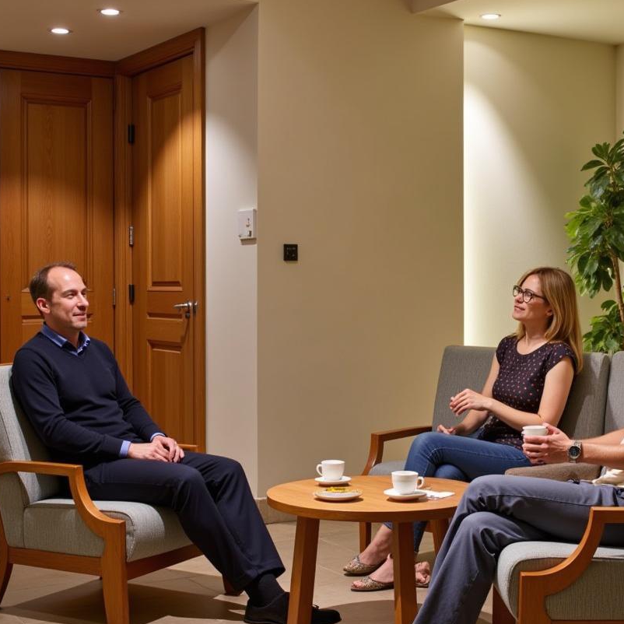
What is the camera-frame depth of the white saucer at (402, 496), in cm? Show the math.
Opposite edges: (384, 494), (426, 495)
Real span across the line of sight ≈ 12.6 cm
Span in pixels = sqrt((426 - 384)^2 + (495 - 494)^2) = 42 px
Focal length ≈ 1100 px
Depth = focal length * real span / span in pixels = 1100 * 12.6 / 42 = 330.0 cm
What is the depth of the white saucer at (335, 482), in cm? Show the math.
Opposite edges: (315, 482), (350, 480)
Real span across the line of sight ≈ 11.3 cm
Span in pixels = sqrt((350 - 315)^2 + (482 - 480)^2) = 35 px
Depth = focal length * real span / span in pixels = 1100 * 11.3 / 35 = 355.1 cm
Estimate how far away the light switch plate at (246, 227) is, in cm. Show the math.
Opposite edges: (247, 208), (247, 241)
Real span across the line of sight ≈ 15.7 cm
Span in pixels = 241 - 208 = 33 px
Depth = focal length * real span / span in pixels = 1100 * 15.7 / 33 = 523.3 cm
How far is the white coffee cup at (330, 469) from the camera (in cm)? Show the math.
Opposite edges: (316, 468), (344, 468)
Real span across the line of sight ≈ 9.1 cm
Span in pixels = 344 - 316 = 28 px
Depth = focal length * real span / span in pixels = 1100 * 9.1 / 28 = 357.5 cm
